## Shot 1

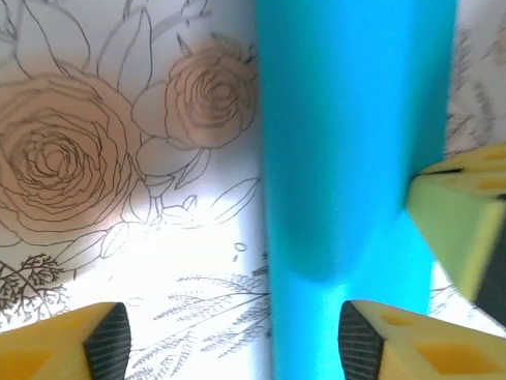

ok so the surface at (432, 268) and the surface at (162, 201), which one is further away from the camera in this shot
the surface at (432, 268)

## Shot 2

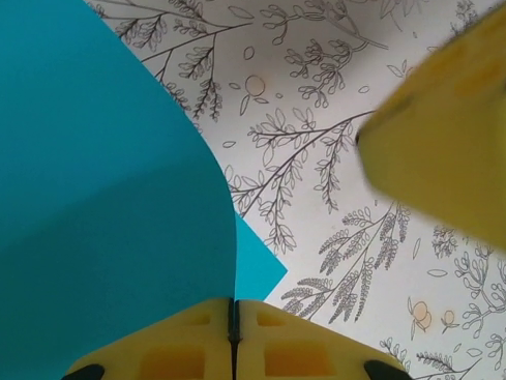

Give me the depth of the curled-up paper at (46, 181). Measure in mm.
123 mm

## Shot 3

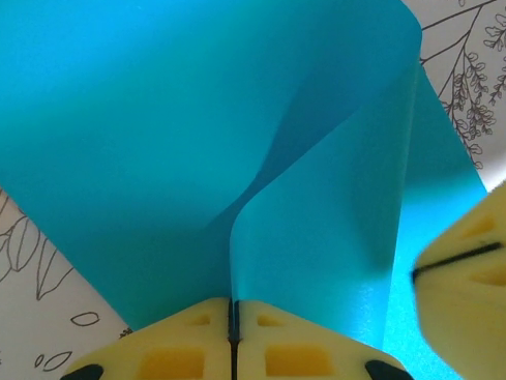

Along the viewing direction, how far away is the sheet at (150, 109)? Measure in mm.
83 mm

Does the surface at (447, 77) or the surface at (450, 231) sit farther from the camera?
the surface at (447, 77)

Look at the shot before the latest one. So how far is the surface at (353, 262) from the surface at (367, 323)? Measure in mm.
28 mm

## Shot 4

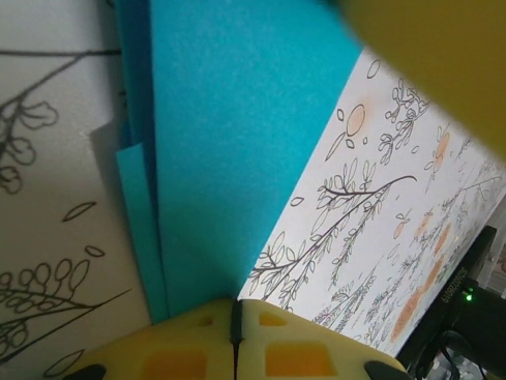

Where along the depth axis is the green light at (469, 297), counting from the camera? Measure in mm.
366 mm

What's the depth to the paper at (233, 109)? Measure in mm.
60 mm

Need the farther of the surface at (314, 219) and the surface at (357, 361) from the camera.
the surface at (314, 219)

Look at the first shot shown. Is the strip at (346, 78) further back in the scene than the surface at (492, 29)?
no

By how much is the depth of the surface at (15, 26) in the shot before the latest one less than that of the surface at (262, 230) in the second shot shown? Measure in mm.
91 mm

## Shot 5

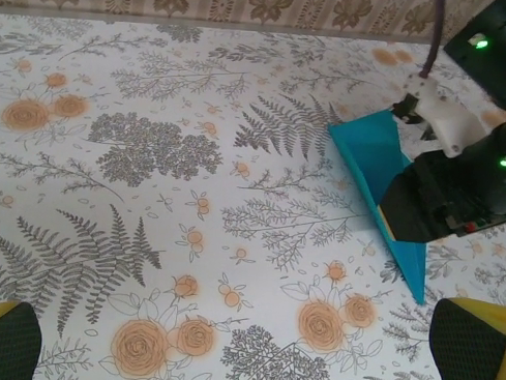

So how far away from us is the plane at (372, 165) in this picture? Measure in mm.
439 mm

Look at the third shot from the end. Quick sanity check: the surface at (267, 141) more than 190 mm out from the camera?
no

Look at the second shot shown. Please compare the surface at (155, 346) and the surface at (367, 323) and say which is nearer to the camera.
the surface at (155, 346)

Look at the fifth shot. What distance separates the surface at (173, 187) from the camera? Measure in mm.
374 mm

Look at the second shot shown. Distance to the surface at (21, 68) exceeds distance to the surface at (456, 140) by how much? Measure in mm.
49 mm

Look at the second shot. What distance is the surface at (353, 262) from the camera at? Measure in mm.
184 mm

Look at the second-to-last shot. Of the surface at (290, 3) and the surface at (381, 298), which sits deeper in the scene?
the surface at (381, 298)

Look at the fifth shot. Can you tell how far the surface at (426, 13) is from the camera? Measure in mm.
679 mm

